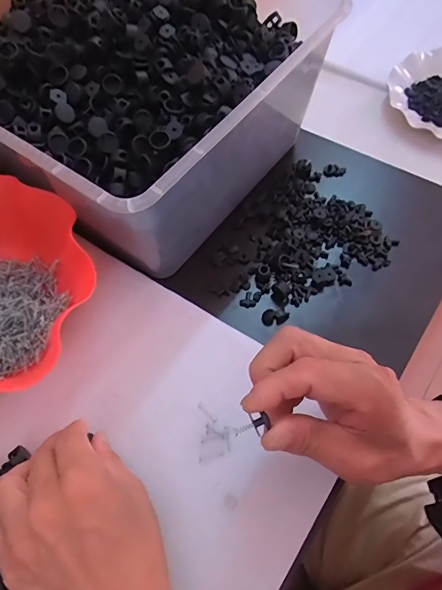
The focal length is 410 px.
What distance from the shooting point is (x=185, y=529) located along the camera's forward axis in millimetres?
294

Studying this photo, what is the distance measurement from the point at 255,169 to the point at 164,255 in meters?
0.14

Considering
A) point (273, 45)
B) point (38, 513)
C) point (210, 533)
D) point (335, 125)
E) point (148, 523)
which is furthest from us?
point (335, 125)

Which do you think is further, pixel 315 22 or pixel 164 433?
pixel 315 22

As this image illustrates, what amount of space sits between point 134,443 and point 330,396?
17.8cm

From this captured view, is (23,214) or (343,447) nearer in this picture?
(343,447)

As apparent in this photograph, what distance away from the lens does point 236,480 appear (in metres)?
0.30

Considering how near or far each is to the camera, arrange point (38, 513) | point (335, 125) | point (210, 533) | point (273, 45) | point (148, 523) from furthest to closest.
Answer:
1. point (335, 125)
2. point (273, 45)
3. point (210, 533)
4. point (148, 523)
5. point (38, 513)

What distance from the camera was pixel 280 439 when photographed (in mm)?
224

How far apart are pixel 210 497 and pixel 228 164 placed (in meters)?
0.27

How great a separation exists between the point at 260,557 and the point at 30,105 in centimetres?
40.0

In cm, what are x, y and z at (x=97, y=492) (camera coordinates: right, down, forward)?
(-7.1, 11.3, 23.0)

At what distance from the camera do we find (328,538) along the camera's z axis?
43.6 cm

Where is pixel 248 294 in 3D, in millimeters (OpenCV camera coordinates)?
(27, 0, 393)

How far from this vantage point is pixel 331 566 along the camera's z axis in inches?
17.04

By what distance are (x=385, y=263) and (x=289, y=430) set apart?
240 millimetres

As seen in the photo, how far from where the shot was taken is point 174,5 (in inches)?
14.64

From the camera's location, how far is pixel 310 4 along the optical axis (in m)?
0.38

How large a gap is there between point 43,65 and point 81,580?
38.6cm

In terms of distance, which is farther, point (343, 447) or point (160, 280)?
point (160, 280)

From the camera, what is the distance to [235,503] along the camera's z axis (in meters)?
0.30

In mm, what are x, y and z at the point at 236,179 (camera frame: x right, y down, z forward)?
(16, -110, 400)

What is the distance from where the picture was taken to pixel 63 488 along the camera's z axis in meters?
0.23
